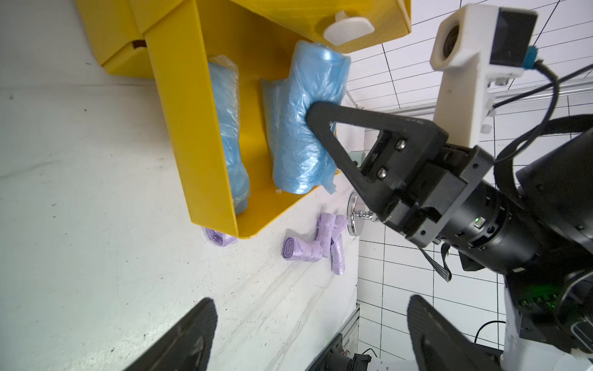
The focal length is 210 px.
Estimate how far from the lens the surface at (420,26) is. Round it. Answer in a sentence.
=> From the viewpoint of this photo, the surface at (420,26) is 46 centimetres away.
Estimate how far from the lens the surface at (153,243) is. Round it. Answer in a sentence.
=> From the viewpoint of this photo, the surface at (153,243) is 21 centimetres away.
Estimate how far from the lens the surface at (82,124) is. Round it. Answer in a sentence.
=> From the viewpoint of this photo, the surface at (82,124) is 17 centimetres away.
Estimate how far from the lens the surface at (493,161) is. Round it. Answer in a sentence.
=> From the viewpoint of this photo, the surface at (493,161) is 12 centimetres away.
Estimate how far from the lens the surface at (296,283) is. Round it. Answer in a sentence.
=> From the viewpoint of this photo, the surface at (296,283) is 44 centimetres away.
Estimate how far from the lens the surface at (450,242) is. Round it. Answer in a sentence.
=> From the viewpoint of this photo, the surface at (450,242) is 17 centimetres away.
